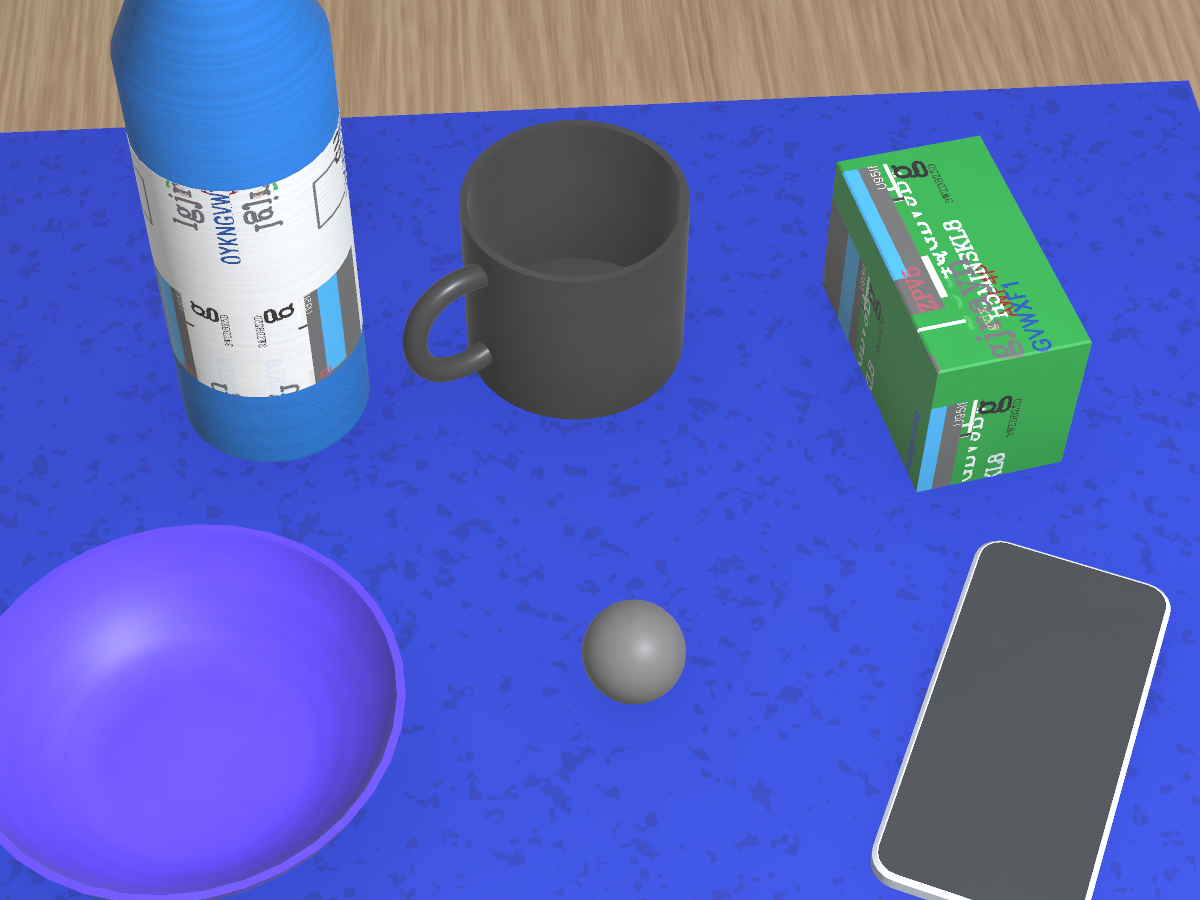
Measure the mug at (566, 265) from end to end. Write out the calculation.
Physical size ≈ 12.0 cm
Endpoints: (521, 408), (611, 124)
Apparent size = sqrt((611 - 521)^2 + (408 - 124)^2) = 298 px
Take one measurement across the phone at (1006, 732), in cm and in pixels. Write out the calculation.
Physical size ≈ 7.5 cm
Endpoints: (922, 707), (1126, 768)
Apparent size = sqrt((1126 - 922)^2 + (768 - 707)^2) = 213 px
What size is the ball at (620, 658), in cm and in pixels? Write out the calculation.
Physical size ≈ 3.7 cm
Endpoints: (587, 675), (679, 629)
Apparent size = sqrt((679 - 587)^2 + (675 - 629)^2) = 103 px
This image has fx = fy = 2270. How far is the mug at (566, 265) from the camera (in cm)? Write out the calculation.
Distance = focal length * physical size / apparent size = 2270 * 12.0 / 298 = 91.4 cm
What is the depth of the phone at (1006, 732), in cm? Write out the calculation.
Distance = focal length * physical size / apparent size = 2270 * 7.5 / 213 = 79.9 cm
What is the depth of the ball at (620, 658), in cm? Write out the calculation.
Distance = focal length * physical size / apparent size = 2270 * 3.7 / 103 = 81.5 cm
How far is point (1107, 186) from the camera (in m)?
1.010
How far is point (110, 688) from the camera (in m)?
0.833
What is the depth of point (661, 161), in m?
0.906
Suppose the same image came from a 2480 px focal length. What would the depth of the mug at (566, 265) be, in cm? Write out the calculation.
Distance = focal length * physical size / apparent size = 2480 * 12.0 / 298 = 99.9 cm
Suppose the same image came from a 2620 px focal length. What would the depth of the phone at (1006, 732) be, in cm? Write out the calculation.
Distance = focal length * physical size / apparent size = 2620 * 7.5 / 213 = 92.3 cm
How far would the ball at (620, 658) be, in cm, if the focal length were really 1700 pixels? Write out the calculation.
Distance = focal length * physical size / apparent size = 1700 * 3.7 / 103 = 61.1 cm
